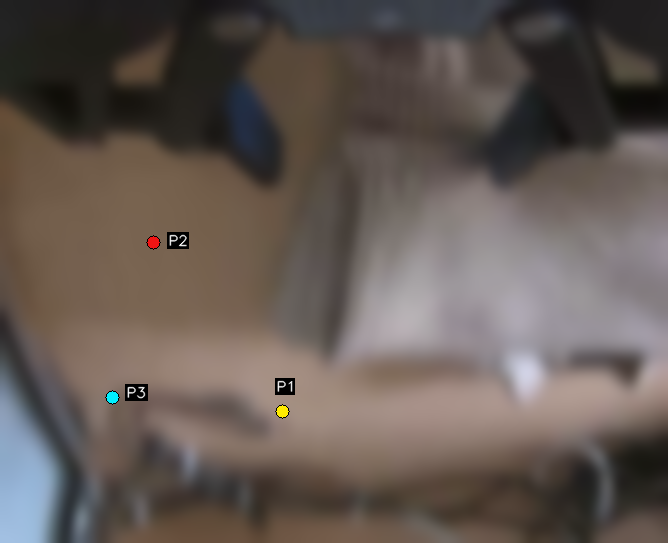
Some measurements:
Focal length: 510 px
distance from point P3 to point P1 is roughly 9.6 cm
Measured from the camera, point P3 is 25.6 cm away.
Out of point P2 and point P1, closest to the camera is point P2.
